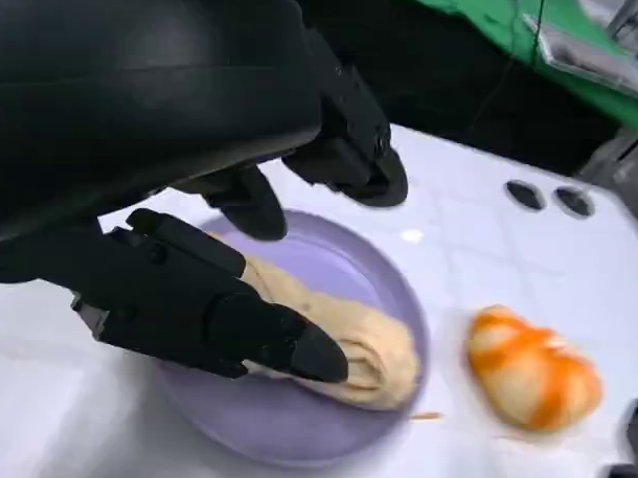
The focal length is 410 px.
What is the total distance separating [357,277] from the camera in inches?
13.48

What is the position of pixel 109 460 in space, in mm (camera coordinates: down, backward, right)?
(119, -219, -112)

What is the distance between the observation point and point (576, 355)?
1.029 ft

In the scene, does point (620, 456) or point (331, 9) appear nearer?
point (620, 456)

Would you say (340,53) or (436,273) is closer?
(436,273)

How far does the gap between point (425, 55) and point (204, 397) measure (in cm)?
69.7

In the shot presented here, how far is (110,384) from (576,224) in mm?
541

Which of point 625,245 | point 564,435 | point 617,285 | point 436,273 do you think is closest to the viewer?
point 564,435

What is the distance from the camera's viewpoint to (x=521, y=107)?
76.2 centimetres

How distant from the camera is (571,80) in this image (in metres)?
0.713

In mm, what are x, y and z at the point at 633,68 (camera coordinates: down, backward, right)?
(-345, -806, 632)

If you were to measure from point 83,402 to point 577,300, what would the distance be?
443 millimetres

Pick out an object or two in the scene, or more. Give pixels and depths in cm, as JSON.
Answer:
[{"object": "plate", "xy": [334, 260], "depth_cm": 34.7}, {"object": "towel", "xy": [377, 340], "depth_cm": 24.5}]

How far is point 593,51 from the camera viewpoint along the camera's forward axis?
0.802m

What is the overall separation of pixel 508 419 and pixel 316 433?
15.3 centimetres

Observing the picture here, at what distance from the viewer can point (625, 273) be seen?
477 mm

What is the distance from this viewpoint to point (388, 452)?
0.862 feet

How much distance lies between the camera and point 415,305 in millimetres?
315
